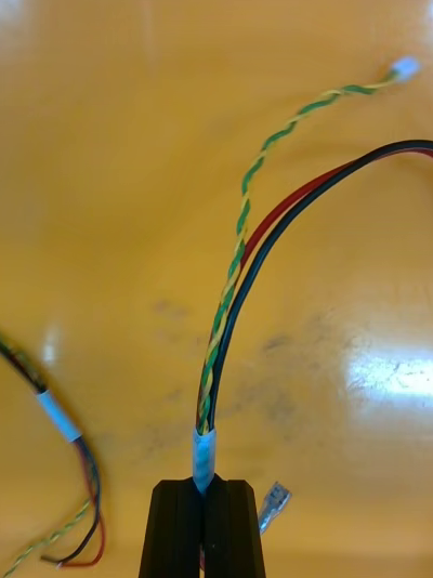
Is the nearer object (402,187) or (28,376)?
(402,187)

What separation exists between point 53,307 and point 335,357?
0.298ft

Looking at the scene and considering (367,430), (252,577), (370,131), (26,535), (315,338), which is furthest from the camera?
(26,535)

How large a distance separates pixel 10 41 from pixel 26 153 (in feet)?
0.08

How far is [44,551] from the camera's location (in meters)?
0.19

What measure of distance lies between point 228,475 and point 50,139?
0.14 meters

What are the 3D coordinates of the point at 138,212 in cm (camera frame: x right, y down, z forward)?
(-2.1, -2.1, 11.6)

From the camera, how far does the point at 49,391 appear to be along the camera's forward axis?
14.4cm

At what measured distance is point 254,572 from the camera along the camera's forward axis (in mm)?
81

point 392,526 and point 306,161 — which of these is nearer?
point 306,161

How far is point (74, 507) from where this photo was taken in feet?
0.57

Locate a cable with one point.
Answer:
(238, 253)

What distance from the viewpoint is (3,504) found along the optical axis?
0.17 m

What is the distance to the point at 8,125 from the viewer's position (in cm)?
10.4

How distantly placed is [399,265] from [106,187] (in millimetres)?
86

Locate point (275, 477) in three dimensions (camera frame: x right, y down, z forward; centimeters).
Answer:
(2.3, 7.4, 16.9)

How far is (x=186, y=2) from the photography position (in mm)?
93

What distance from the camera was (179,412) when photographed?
151 mm
